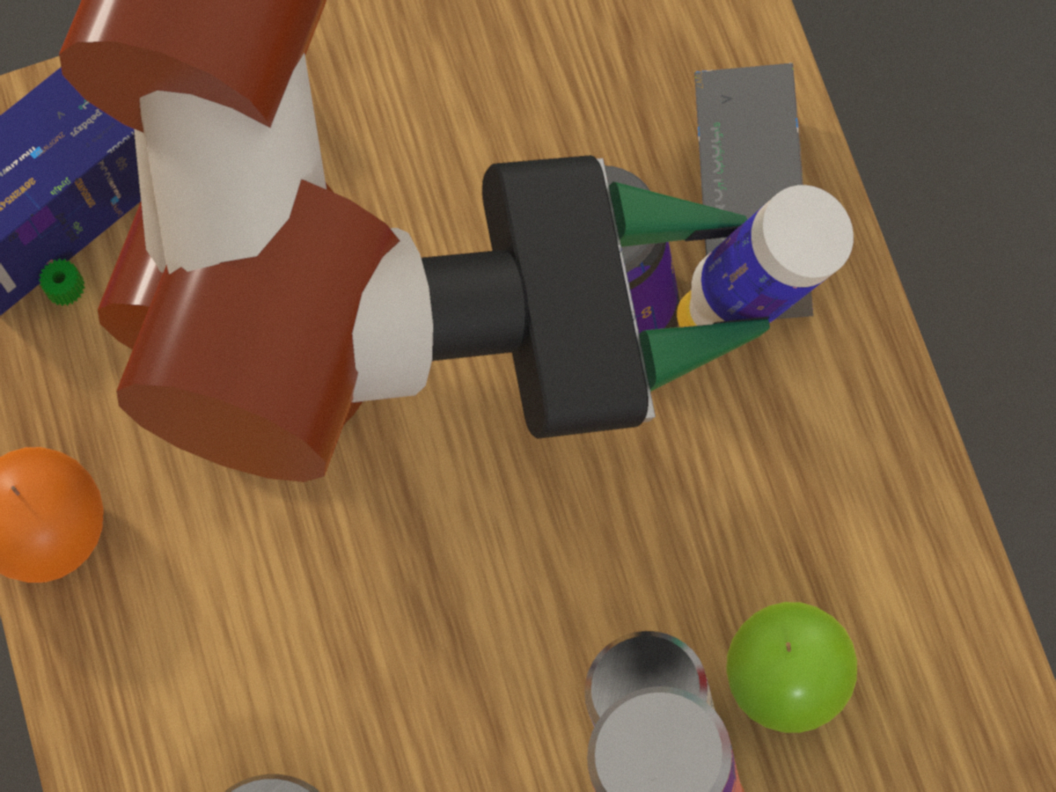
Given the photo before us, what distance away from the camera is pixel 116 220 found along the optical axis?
6.263 ft

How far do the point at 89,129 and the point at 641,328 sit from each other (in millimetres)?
361

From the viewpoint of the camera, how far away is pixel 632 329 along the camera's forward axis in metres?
1.453

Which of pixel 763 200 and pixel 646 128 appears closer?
pixel 763 200

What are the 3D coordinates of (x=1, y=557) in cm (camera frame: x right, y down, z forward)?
(-30.6, 9.4, 177.5)

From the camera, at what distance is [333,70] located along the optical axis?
76.04 inches

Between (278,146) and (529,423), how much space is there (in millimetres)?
186

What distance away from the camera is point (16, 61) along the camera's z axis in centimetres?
273.1

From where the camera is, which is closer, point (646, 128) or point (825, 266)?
point (825, 266)

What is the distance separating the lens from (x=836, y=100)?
2615 mm

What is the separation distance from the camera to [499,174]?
1.457 m

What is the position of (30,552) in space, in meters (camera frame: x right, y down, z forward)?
(-0.288, 0.090, 1.769)

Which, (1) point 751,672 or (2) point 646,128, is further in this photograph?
(2) point 646,128

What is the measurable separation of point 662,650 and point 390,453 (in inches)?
10.55

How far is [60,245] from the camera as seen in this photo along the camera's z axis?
6.183 feet

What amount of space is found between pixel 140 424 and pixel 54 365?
46.7 cm

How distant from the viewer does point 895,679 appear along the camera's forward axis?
174.0cm
